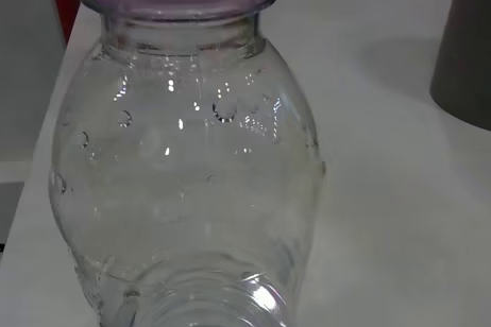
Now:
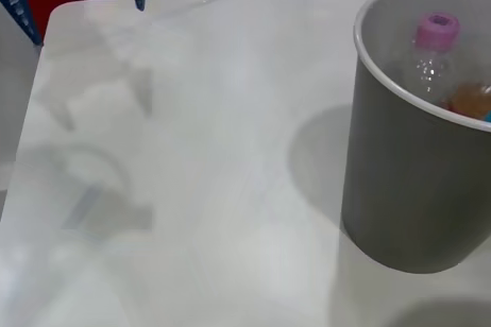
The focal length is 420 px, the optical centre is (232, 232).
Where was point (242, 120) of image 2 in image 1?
[302, 40]
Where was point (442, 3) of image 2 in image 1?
out of view
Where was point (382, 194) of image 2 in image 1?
out of view
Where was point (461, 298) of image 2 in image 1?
out of view
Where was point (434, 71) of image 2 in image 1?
out of view
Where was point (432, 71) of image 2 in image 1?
out of view
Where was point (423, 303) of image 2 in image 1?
out of view
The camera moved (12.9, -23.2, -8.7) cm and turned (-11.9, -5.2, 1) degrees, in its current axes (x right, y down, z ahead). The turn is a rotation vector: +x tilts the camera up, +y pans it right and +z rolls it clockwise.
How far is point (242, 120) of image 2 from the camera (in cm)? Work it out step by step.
Match in image 1: (302, 40)
Lens distortion: small
With the camera's turn undone = (302, 40) rotated by (11.9, 5.2, -1) degrees = (349, -86)
Shift in y = -86 - 120 = -206 px
Pixels from centre = -86 - 232 = -318 px
Depth = (focal length × move down - pixels from centre × move ahead) / shift = (420 × (-23.2) - (-318) × (-8.7)) / (-206) = (-9744 - 2766.6) / (-206) = -12510.6 / (-206) = 60.7 cm
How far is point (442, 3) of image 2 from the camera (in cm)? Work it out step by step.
Match in image 1: out of view, so can't triangulate
Depth by eye ≈ 37.7 cm
